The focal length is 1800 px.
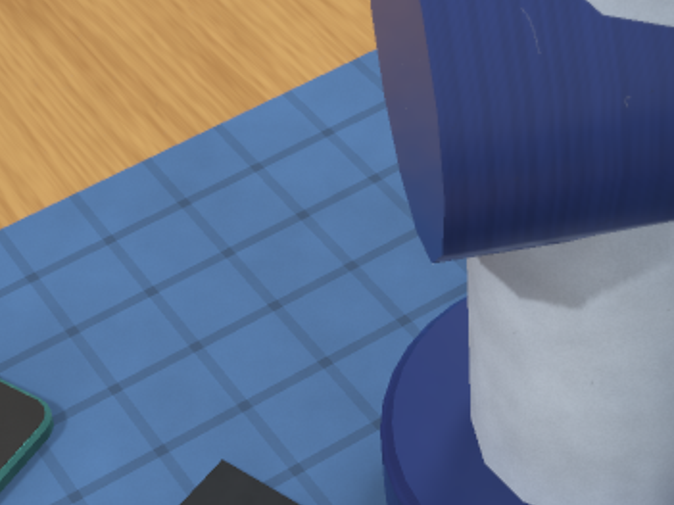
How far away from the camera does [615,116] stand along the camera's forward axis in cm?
42.1

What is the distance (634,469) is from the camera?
1.759 ft

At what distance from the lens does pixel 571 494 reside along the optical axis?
21.60 inches

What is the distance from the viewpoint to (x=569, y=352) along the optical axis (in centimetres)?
50.4

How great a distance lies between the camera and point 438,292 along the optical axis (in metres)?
0.676

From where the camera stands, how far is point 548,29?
0.414 metres

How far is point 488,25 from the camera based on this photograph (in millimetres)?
413

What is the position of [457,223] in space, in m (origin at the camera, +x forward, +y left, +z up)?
(0.437, -0.029, 0.007)

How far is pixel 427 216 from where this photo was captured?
0.465 metres

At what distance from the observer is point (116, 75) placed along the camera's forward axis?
2.170 m

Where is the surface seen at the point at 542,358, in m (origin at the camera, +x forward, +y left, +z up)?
(0.512, -0.057, -0.029)
